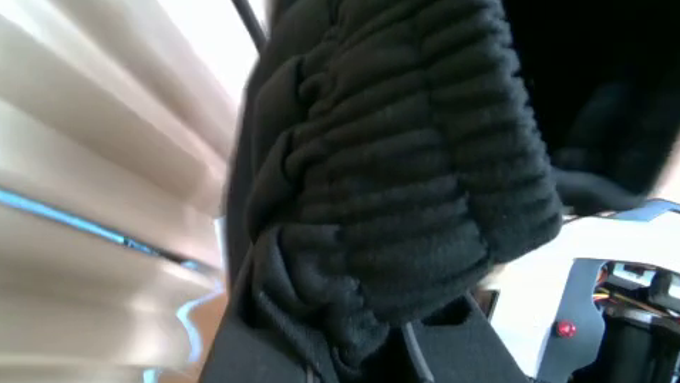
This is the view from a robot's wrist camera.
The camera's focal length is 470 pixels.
the spot at pixel [155, 20] z-depth: 32.2 in
deeper object, the spot at pixel [4, 144] vs the spot at pixel [93, 84]: the spot at pixel [93, 84]
the spot at pixel [155, 349] camera range: 43.4 in
measured depth of the spot at pixel [46, 207]: 27.0 in
the spot at pixel [673, 329] depth (from camera): 33.9 in
the spot at pixel [562, 296] distance to camera: 35.4 in
